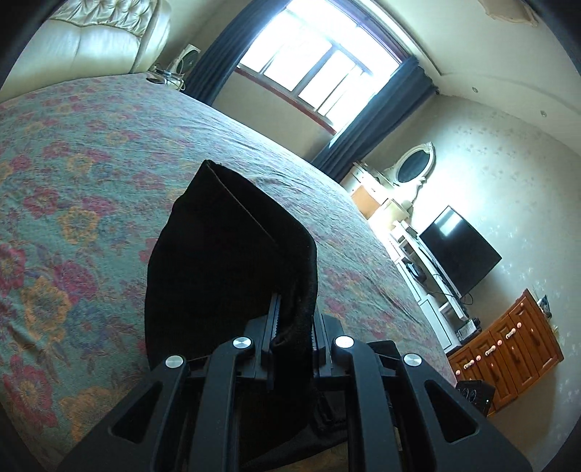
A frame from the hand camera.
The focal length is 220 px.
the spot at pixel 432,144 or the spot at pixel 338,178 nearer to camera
spot at pixel 432,144

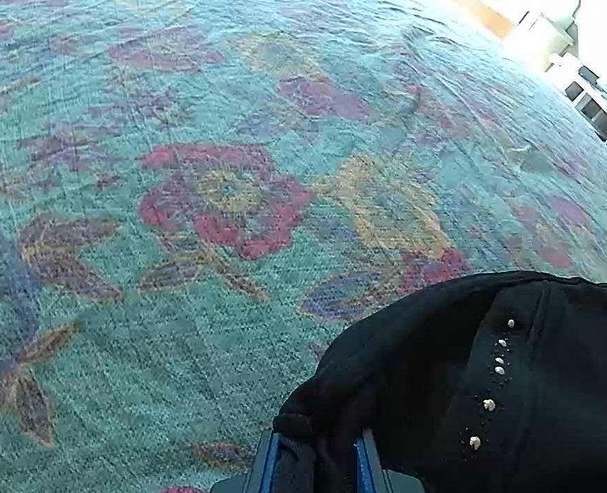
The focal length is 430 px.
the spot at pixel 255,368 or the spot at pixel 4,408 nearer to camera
spot at pixel 4,408

